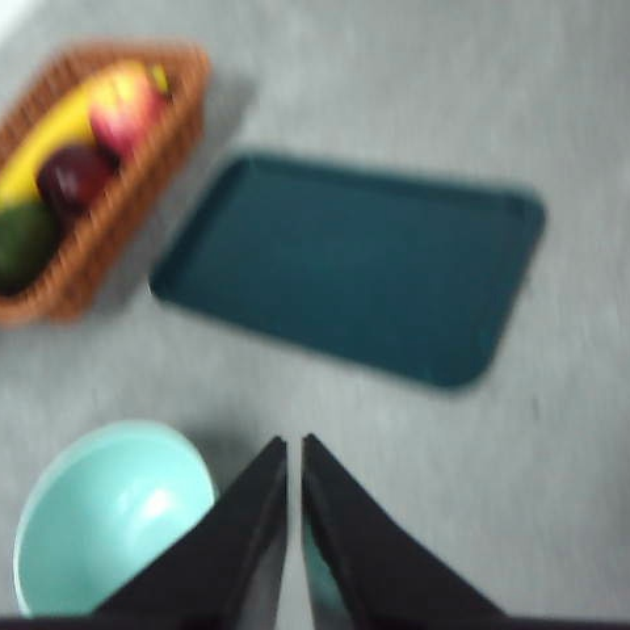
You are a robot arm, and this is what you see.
the teal bowl at pixel (113, 516) in-plane fingertip correction:
Left by 11 centimetres, down by 18 centimetres
the teal bowl at pixel (113, 516) distance along gripper axis:
20 centimetres
